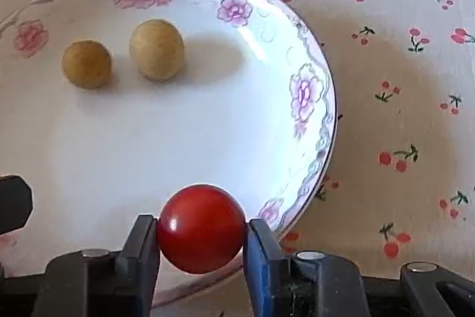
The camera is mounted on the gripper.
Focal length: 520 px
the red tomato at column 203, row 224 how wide roughly 24 mm
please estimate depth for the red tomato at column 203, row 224 roughly 135 mm
